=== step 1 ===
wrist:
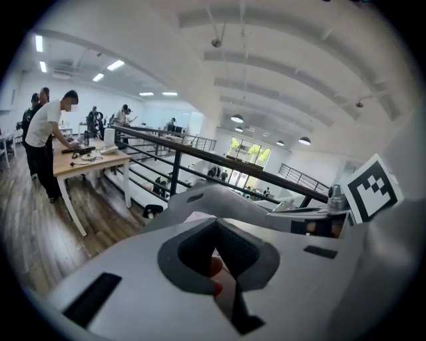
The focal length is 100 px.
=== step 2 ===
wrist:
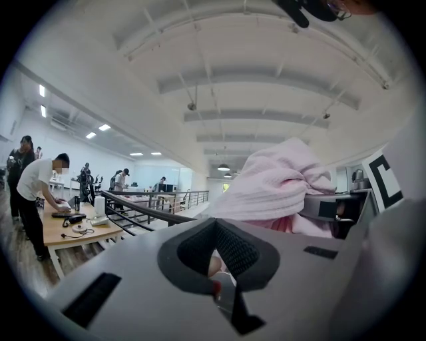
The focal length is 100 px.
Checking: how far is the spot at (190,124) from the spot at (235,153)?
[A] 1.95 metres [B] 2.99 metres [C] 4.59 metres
B
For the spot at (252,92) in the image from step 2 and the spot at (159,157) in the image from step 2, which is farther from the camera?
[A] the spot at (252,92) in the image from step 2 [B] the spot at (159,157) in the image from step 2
B
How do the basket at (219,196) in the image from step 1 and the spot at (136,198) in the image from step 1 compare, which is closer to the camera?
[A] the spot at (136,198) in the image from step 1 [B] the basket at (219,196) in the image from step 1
B
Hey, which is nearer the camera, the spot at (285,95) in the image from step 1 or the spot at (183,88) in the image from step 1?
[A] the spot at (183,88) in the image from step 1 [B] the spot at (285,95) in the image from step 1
A
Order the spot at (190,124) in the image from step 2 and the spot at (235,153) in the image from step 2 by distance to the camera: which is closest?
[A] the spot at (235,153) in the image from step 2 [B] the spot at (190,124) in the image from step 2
B
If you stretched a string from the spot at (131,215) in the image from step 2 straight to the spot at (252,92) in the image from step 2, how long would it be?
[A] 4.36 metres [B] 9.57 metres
A
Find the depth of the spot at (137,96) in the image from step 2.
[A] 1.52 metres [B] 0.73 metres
A
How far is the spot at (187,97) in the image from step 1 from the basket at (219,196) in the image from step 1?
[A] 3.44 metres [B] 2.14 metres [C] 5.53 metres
A
